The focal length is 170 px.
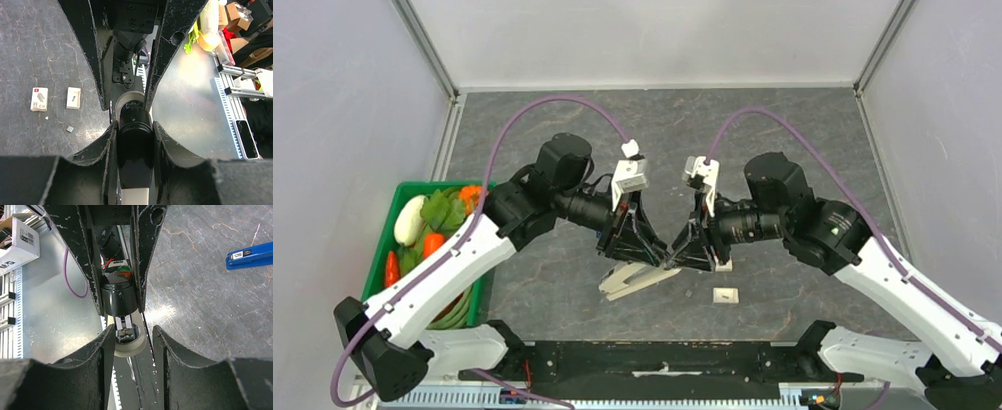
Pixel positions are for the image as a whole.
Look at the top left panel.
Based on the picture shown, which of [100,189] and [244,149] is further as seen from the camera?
[244,149]

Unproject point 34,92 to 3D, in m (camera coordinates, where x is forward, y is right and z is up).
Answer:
(0.380, -0.241, 0.023)

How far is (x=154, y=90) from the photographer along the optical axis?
0.443 feet

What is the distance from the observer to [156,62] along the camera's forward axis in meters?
0.12

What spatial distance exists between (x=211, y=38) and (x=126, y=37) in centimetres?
47.6

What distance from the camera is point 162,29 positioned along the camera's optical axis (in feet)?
0.33

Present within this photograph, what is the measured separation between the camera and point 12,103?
368 mm

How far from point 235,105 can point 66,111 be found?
66.2 cm

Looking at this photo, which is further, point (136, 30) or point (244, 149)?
point (244, 149)

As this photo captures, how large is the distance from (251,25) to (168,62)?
3.30 m

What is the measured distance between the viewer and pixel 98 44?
0.362 feet

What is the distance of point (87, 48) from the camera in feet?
0.37

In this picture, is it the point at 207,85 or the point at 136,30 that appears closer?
the point at 136,30

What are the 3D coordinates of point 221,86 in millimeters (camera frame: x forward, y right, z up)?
(719, 357, 73)

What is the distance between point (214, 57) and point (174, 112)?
0.41 m

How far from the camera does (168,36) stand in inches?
4.05

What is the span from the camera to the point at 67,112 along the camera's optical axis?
41.2 centimetres

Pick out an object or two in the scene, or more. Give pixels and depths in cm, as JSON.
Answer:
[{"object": "printed box", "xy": [40, 99], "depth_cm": 37.9}, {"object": "plain box", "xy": [75, 97], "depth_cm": 43.0}, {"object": "stapler", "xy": [134, 149], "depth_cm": 11.8}]
